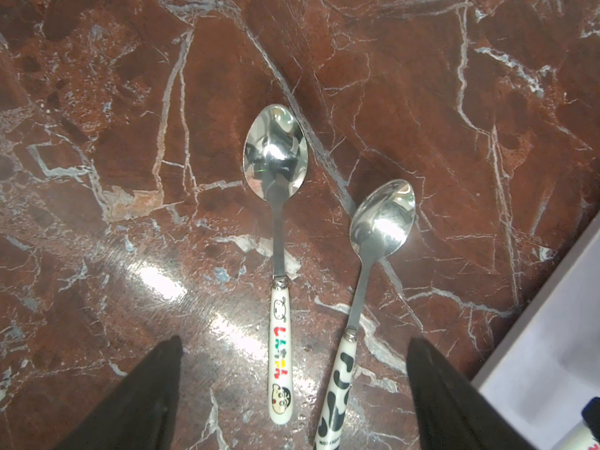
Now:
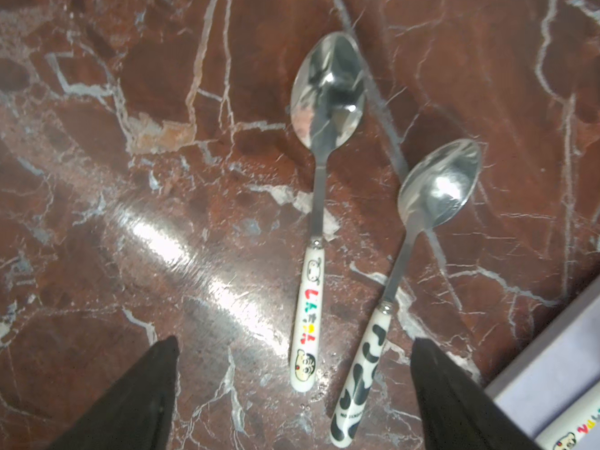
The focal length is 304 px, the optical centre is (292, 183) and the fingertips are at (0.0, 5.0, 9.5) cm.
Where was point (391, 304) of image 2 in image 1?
[355, 332]
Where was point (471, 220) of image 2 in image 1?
[419, 246]
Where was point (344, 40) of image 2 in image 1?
[281, 111]
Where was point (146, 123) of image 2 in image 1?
[119, 194]
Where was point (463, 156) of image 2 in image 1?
[399, 194]
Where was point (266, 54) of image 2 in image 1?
[219, 124]
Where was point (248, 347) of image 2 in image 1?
[228, 387]
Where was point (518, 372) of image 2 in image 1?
[483, 380]
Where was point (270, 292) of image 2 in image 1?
[244, 332]
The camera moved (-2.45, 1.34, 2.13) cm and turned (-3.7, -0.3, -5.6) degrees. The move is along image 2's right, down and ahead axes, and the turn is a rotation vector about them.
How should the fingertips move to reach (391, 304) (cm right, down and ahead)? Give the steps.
Match in image 1: (355, 332)
Lens distortion: small
Corrected for the turn = (355, 332) rotated by (3.7, 0.3, 5.6) degrees = (341, 314)
Shift in x = 341 - 391 = -50 px
Pixels from centre = 341 - 292 = 49 px
Depth = (focal length · move right - pixels from centre · move ahead) / shift = (304 · (-2.45) - 49 · 2.13) / (-50) = (-744.8 - 104.37) / (-50) = -849.17 / (-50) = 17.0 cm
Right of the camera ≈ 5.6 cm
Down from the camera ≈ 6.3 cm
Offset = (right, down, depth) - fingertips = (5.6, 6.3, 17.0) - (0.0, 5.0, 9.5) = (5.6, 1.3, 7.5) cm
Between the fingers? no
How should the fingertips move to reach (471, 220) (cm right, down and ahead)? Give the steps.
Match in image 1: (419, 246)
Lens distortion: small
Corrected for the turn = (419, 246) rotated by (3.7, 0.3, 5.6) degrees = (414, 238)
Shift in x = 414 - 471 = -57 px
Pixels from centre = 414 - 292 = 122 px
Depth = (focal length · move right - pixels from centre · move ahead) / shift = (304 · (-2.45) - 122 · 2.13) / (-57) = (-744.8 - 259.86) / (-57) = -1004.66 / (-57) = 17.6 cm
Right of the camera = (x - centre x) · depth / focal length = (471 - 292) · 17.6 / 304 = 10.4 cm
Down from the camera = (y - centre y) · depth / focal length = (220 - 183) · 17.6 / 304 = 2.1 cm
Offset = (right, down, depth) - fingertips = (10.4, 2.1, 17.6) - (0.0, 5.0, 9.5) = (10.4, -2.9, 8.1) cm
Between the fingers? no
